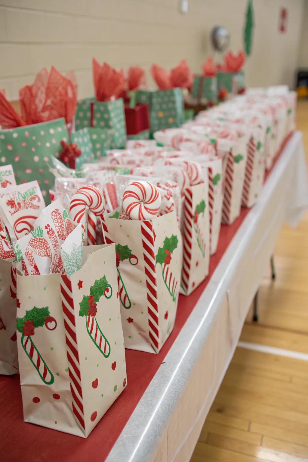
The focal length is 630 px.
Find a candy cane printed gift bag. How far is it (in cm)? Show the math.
Pixel: (70, 341)
Edges: (63, 430), (80, 226)
Size in the image = √((80 - 63)² + (430 - 226)²) = 205 px
Physical size ≈ 32.7 cm
Depth = focal length × physical size / size in the image = 630 × 32.7 / 205 = 100.5 cm
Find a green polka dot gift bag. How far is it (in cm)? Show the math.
Pixel: (103, 120)
Edges: (79, 102), (125, 137)
Size in the image = √((125 - 79)² + (137 - 102)²) = 58 px
Physical size ≈ 16.2 cm
Depth = focal length × physical size / size in the image = 630 × 16.2 / 58 = 176.0 cm
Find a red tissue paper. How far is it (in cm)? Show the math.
Pixel: (49, 97)
Edges: (21, 113), (75, 81)
Size in the image = √((75 - 21)² + (113 - 81)²) = 63 px
Physical size ≈ 14.7 cm
Depth = focal length × physical size / size in the image = 630 × 14.7 / 63 = 147.0 cm
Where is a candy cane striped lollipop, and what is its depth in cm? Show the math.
Pixel: (92, 206)
Edges: (86, 185), (89, 244)
Size in the image = √((89 - 86)² + (244 - 185)²) = 59 px
Physical size ≈ 10.8 cm
Depth = focal length × physical size / size in the image = 630 × 10.8 / 59 = 115.3 cm
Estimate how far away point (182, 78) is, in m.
2.240
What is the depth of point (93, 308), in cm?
101.1
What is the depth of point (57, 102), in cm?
148.0
